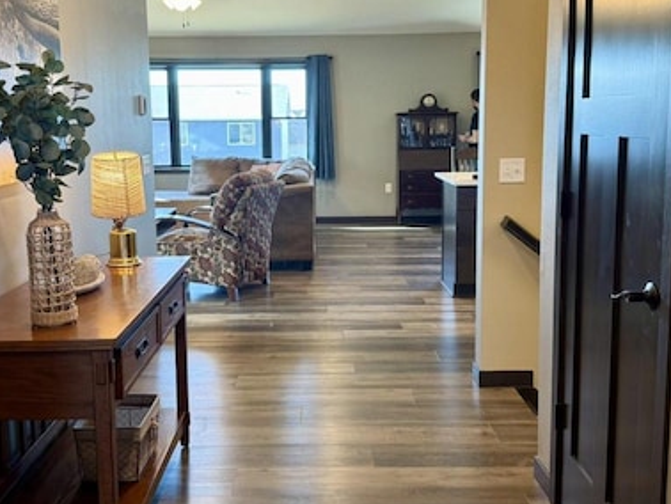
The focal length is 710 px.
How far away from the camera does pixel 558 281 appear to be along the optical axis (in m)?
2.47

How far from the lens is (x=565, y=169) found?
7.79 feet

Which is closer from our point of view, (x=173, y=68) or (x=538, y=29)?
(x=538, y=29)

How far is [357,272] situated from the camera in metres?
6.55

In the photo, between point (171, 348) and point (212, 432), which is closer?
point (212, 432)

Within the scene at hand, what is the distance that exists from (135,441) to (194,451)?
713 millimetres

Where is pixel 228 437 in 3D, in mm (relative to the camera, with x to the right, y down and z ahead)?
(-473, 812, 3134)

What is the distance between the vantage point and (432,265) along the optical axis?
685cm

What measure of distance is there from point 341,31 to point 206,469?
7239 mm

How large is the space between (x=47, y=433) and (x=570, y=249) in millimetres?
2003

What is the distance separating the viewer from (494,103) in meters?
3.48

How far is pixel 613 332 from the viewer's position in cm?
206

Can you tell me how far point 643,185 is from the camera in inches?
72.3

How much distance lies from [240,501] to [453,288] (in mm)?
3332

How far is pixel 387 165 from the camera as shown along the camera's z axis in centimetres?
955

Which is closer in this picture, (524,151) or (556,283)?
(556,283)

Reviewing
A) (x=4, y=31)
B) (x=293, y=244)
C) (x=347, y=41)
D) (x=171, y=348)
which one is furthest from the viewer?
(x=347, y=41)

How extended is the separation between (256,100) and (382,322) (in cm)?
541

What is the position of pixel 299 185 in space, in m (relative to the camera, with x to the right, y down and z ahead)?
(-0.34, -0.62, 6.55)

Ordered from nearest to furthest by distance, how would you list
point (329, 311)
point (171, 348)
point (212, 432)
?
point (212, 432) → point (171, 348) → point (329, 311)

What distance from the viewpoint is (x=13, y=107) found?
180 centimetres

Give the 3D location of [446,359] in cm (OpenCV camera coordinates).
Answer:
(64, 62, 415)

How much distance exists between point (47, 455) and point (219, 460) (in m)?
0.68
